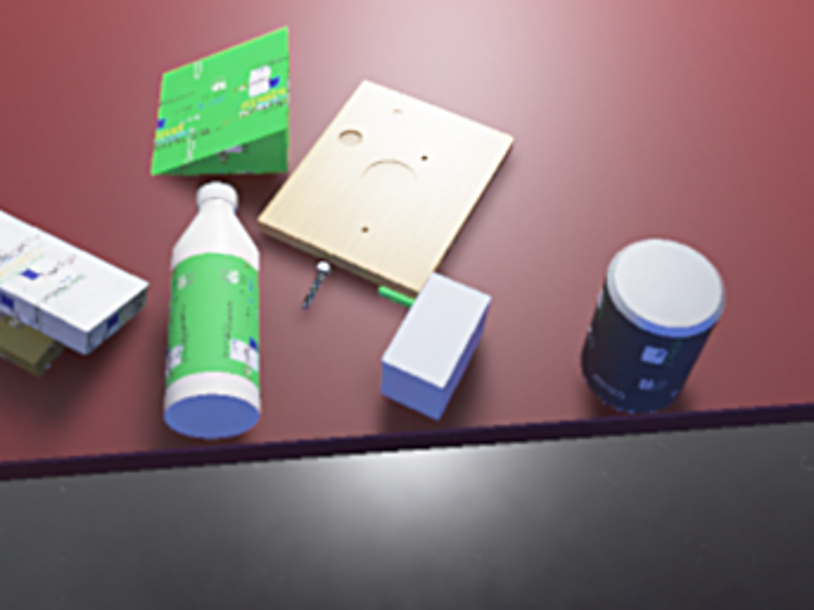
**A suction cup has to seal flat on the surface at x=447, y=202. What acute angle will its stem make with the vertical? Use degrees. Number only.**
0

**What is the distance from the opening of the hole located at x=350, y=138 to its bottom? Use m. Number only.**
0.006

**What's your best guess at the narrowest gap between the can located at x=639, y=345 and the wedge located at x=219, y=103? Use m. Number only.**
0.278

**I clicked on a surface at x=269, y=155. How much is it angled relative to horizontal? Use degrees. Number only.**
90

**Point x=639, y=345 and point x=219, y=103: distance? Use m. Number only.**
0.406

